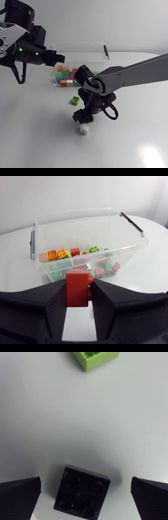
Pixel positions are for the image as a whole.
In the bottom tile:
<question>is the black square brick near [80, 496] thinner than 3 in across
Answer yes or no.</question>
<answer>yes</answer>
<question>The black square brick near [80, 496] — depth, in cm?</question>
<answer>about 10.6 cm</answer>
